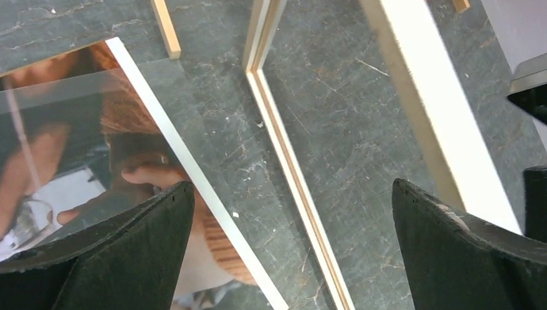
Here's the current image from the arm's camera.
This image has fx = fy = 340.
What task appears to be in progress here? It looks like a picture frame is being put together or taken apart.
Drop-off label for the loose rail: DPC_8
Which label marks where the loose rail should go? The loose rail should go to DPC_8.
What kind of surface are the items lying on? A grey, speckled surface
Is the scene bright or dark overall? Bright
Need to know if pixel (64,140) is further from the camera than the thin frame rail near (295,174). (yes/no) no
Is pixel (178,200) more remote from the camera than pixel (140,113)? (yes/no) no
